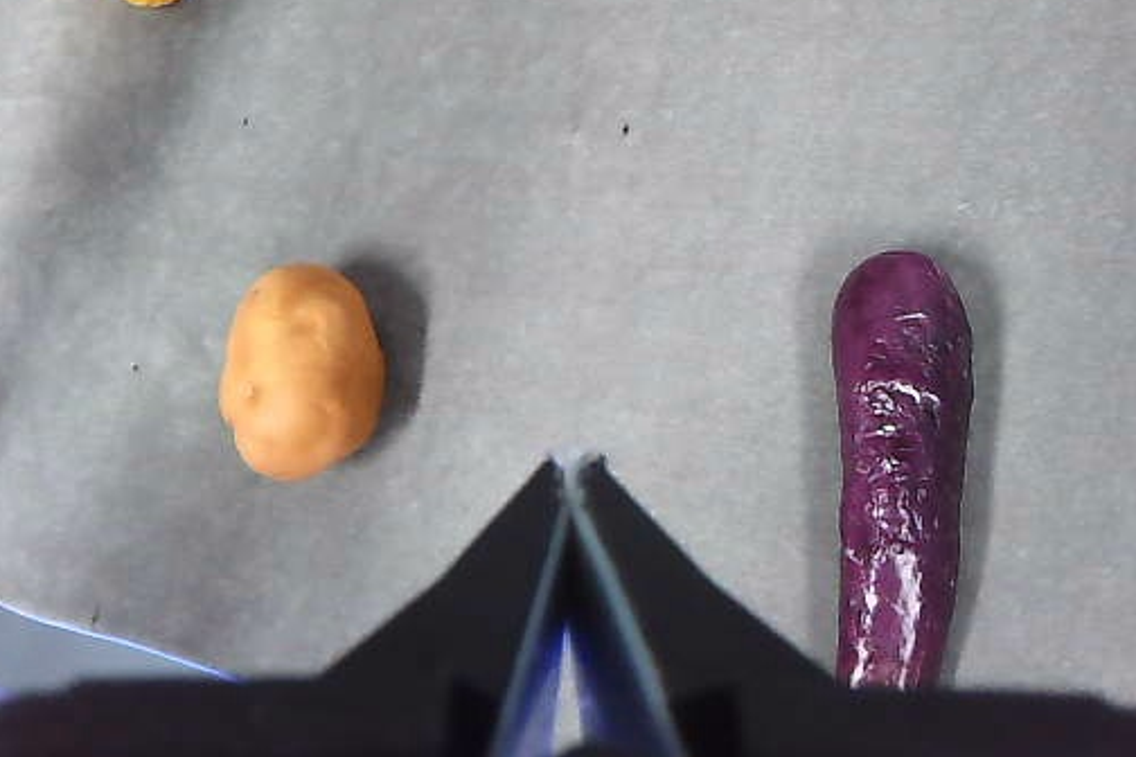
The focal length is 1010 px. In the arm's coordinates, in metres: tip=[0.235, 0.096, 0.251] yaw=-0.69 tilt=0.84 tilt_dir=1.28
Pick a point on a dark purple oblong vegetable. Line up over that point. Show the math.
Dark purple oblong vegetable: at (900, 462)
Where the gripper would land: (844, 606)
Offset right in the image ~ 0.022 m
Offset up in the image ~ 0.040 m
Image right, in the arm's axes = (cos(yaw), sin(yaw)) = (cos(-0.69), sin(-0.69)) = (0.771, -0.637)
Image up, in the arm's axes = (-sin(yaw), cos(yaw)) = (0.637, 0.771)
Move = offset right * image right + offset up * image up = 0.022 * (0.771, -0.637) + 0.040 * (0.637, 0.771) = (0.042, 0.017) m
New position = tip + move = (0.235, 0.096) + (0.042, 0.017) = (0.277, 0.113) m
Distance to move = sqrt(0.042**2 + 0.017**2) = 0.045 m
Lined up already (within 0.02 m)? 0.045 >= 0.02, so no
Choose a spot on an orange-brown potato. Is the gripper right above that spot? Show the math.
Orange-brown potato: at (303, 372)
Where the gripper would land: (844, 606)
Offset right in the image ~ -0.197 m
Offset up in the image ~ 0.091 m
Image right, in the arm's axes = (cos(yaw), sin(yaw)) = (cos(-0.69), sin(-0.69)) = (0.771, -0.637)
Image up, in the arm's axes = (-sin(yaw), cos(yaw)) = (0.637, 0.771)
Move = offset right * image right + offset up * image up = -0.197 * (0.771, -0.637) + 0.091 * (0.637, 0.771) = (-0.094, 0.196) m
New position = tip + move = (0.235, 0.096) + (-0.094, 0.196) = (0.141, 0.292) m
Distance to move = sqrt((-0.094)**2 + 0.196**2) = 0.217 m
Lined up (within 0.02 m)? 0.217 >= 0.02, so no
